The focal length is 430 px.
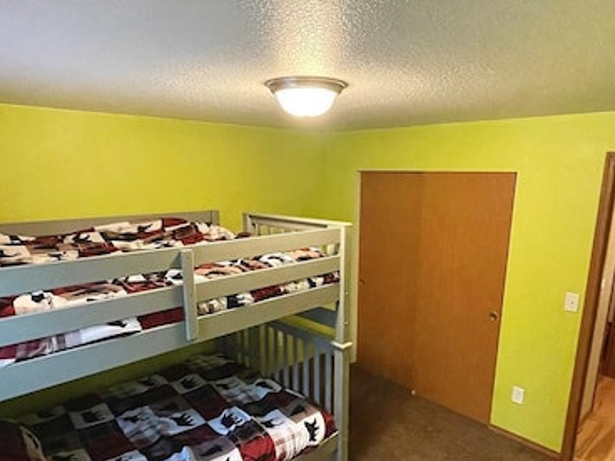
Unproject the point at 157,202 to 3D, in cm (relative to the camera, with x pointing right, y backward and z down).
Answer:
(-95, -291, -16)

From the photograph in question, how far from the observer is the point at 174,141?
296 cm

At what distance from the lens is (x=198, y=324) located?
1.75 meters

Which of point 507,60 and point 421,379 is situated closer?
point 507,60

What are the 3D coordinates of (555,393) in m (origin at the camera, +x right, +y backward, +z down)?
(1.60, -2.58, 1.05)

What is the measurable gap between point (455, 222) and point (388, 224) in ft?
1.98

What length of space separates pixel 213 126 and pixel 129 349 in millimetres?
1932

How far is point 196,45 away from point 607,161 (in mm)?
2202

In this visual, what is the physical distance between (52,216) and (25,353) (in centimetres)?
132

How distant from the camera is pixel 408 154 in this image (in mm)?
3282

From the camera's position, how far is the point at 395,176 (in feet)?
11.3

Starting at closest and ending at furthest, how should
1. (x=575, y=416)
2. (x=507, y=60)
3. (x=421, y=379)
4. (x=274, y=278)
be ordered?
1. (x=507, y=60)
2. (x=274, y=278)
3. (x=575, y=416)
4. (x=421, y=379)

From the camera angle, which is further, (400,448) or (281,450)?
(400,448)

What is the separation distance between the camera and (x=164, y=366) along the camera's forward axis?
9.60 feet

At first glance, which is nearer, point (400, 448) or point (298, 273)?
point (298, 273)

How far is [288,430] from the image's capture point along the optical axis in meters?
2.14

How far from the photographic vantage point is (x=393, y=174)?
3461 mm

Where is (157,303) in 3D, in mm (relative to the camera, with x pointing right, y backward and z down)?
(-560, -1664, 285)

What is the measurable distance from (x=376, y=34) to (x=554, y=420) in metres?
2.68

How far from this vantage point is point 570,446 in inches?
99.8

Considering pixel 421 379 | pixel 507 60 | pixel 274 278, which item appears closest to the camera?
pixel 507 60

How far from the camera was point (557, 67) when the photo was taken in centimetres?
141

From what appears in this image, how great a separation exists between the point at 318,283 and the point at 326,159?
1.87 meters
